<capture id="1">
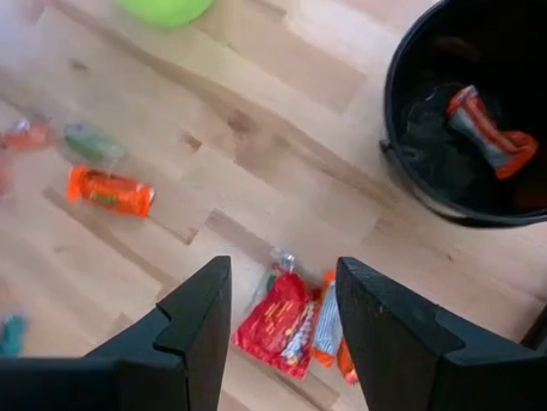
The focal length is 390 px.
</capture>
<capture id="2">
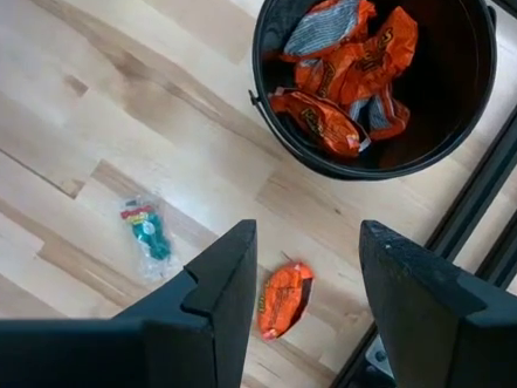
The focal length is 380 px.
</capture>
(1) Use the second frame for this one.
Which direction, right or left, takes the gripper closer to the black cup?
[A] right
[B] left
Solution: A
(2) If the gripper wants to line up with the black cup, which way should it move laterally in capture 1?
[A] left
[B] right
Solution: B
